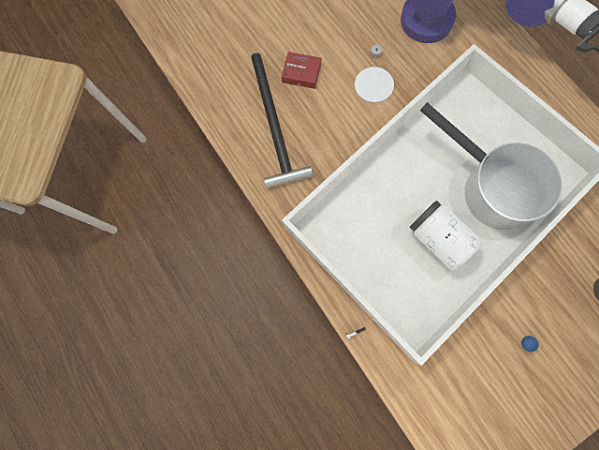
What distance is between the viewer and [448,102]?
39.10 inches

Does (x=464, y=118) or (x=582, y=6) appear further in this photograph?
(x=464, y=118)

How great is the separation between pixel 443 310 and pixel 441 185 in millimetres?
283

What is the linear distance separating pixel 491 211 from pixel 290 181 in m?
0.437

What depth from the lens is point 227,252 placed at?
1.576 meters

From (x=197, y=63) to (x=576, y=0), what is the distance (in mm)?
848

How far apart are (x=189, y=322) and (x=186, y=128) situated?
759 millimetres

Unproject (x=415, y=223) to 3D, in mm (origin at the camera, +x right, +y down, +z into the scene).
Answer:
(242, -3, 865)

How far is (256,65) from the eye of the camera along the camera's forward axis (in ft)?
3.355

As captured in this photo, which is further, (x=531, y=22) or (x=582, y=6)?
(x=531, y=22)

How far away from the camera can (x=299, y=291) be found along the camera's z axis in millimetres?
1527

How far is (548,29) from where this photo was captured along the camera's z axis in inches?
67.00

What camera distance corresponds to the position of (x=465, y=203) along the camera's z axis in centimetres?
93.5

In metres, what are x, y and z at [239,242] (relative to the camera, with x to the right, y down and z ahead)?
(-0.227, 0.065, 1.582)

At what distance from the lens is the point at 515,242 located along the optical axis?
908 mm

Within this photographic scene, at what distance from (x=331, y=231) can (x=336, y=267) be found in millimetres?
83

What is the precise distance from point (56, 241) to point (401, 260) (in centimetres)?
135.4

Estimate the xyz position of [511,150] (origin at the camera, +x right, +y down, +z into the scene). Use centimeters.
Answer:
(46.1, -16.2, 89.2)

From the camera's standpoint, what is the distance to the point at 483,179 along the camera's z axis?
0.941m

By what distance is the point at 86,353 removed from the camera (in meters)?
1.526
